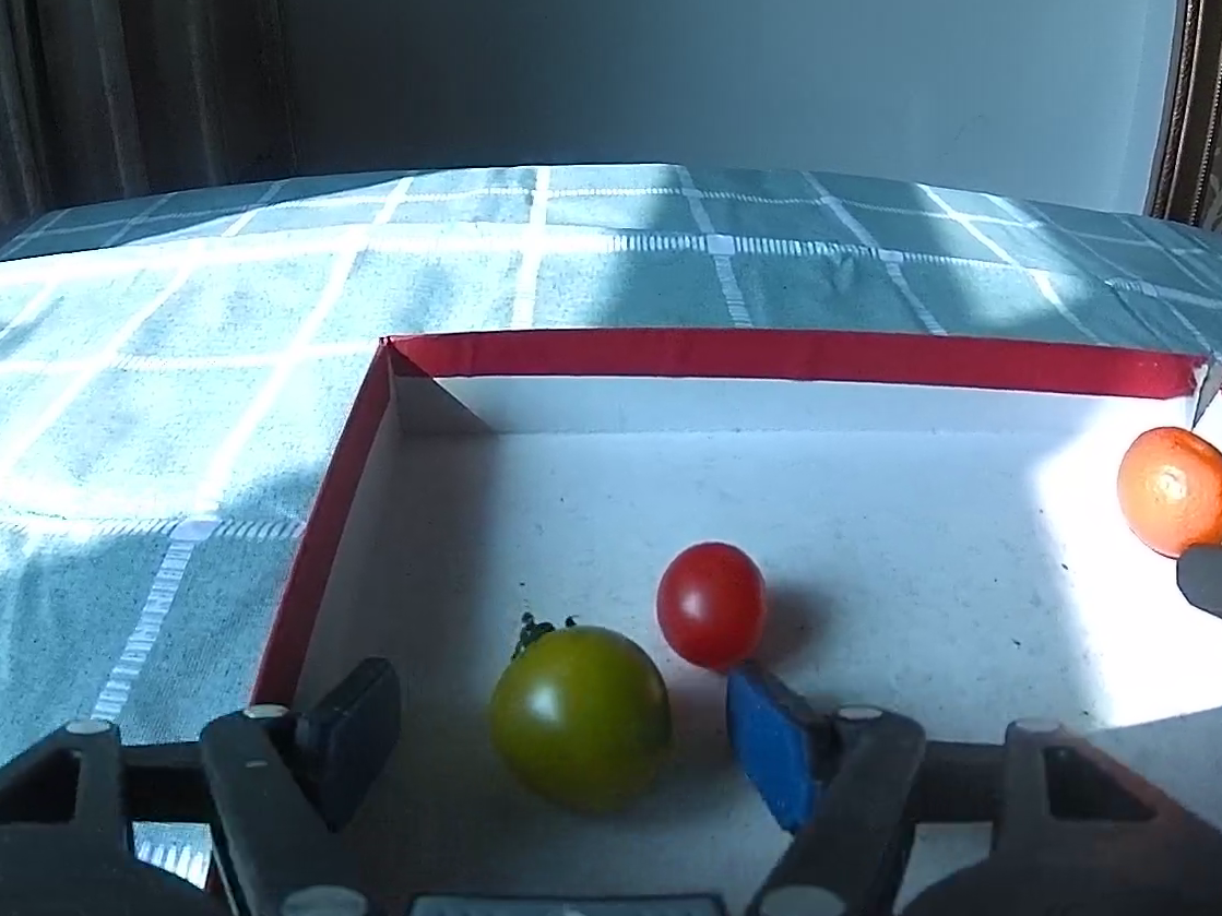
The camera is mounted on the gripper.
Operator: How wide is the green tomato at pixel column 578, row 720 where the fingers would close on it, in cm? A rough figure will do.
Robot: 3 cm
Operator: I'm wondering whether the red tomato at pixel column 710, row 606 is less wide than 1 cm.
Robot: no
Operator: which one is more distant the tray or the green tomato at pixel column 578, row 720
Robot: the tray
